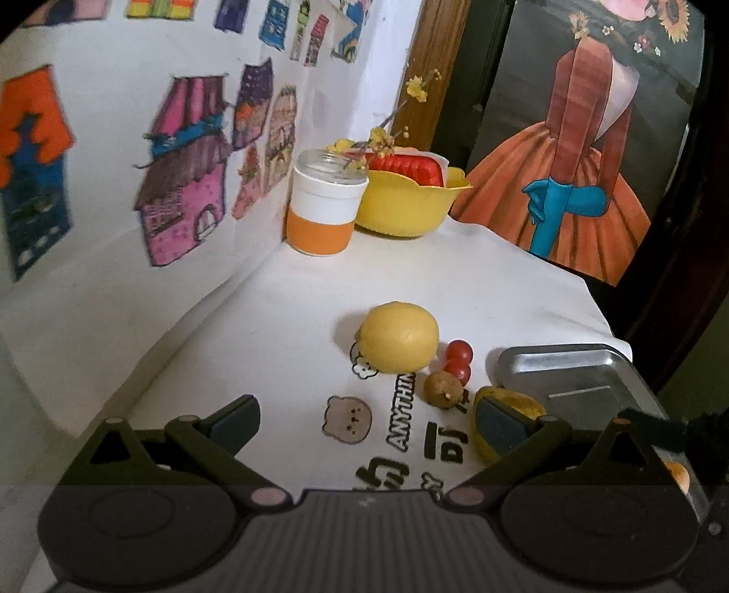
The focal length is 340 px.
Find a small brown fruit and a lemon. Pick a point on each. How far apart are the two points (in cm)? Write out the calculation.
Small brown fruit: at (444, 390), depth: about 23.4 cm
Lemon: at (398, 334), depth: about 23.6 cm
Difference in the image plane: about 5.2 cm
Depth difference = 23.6 - 23.4 = 0.2 cm
Distance = sqrt(difference in the image plane^2 + depth difference^2) = sqrt(5.2^2 + 0.2^2) = 5.2 cm
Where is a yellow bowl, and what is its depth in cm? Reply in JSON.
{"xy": [396, 206], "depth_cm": 40.9}
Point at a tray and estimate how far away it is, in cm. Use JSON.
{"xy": [583, 383], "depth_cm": 29.8}
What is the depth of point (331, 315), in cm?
30.7
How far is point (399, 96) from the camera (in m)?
0.499
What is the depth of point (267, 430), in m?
0.199
